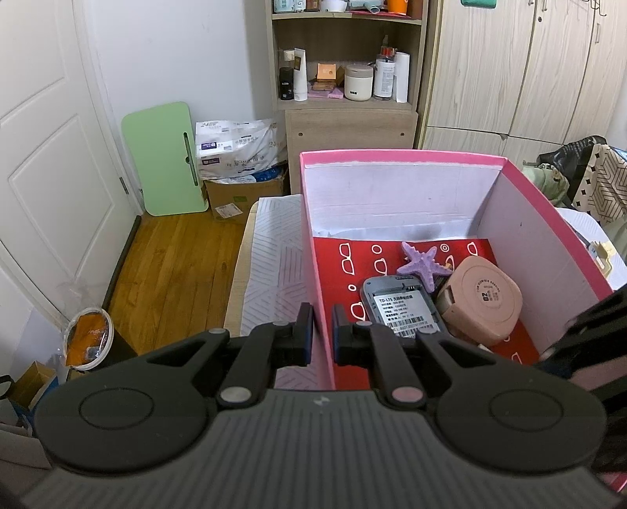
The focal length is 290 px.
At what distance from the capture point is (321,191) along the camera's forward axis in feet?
0.820

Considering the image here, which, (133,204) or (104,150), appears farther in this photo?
(133,204)

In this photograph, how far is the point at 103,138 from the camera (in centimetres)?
102.7

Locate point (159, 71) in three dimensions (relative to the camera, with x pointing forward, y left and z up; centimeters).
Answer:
(97.6, 68.5, 73.6)

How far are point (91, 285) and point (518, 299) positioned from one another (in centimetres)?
132.6

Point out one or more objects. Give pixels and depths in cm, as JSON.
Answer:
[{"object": "purple starfish", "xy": [421, 260], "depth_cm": 24.6}, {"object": "white patterned cover", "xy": [270, 255], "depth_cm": 29.1}, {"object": "pink box", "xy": [392, 157], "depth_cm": 23.5}, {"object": "pink rounded case", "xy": [486, 302], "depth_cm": 21.0}]

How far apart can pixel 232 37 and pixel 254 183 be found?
63.8 cm

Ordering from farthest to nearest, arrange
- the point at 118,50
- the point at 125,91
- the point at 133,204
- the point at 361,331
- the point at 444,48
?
the point at 133,204, the point at 125,91, the point at 118,50, the point at 444,48, the point at 361,331

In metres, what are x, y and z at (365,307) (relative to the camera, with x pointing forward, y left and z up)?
(0.221, -0.037, -0.051)

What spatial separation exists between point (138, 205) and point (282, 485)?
5.428 feet

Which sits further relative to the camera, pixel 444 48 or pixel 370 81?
pixel 370 81

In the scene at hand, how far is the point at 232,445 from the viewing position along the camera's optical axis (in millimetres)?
44

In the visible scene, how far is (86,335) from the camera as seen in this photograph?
2.129ft

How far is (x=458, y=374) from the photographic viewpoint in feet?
0.203

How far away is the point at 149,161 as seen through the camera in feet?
3.974

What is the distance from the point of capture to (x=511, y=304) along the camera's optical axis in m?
0.209

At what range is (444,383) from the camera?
0.064 metres

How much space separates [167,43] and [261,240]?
1162 millimetres
